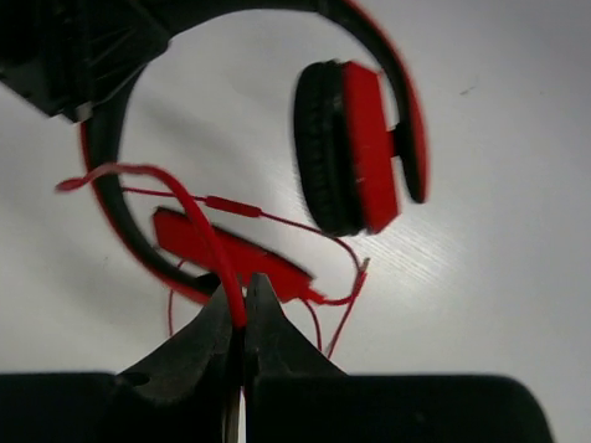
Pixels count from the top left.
Could you work out the distance between the surface at [565, 365] and the surface at [566, 205]?
=> around 0.158 metres
Say the depth of the surface at [152, 0].
=> around 0.260 metres
Compare the surface at [232, 346] with the surface at [565, 365]: which one is closer to the camera?
=> the surface at [232, 346]
Compute the norm of the vector from the surface at [301, 235] to the surface at [152, 0].
=> around 0.251 metres
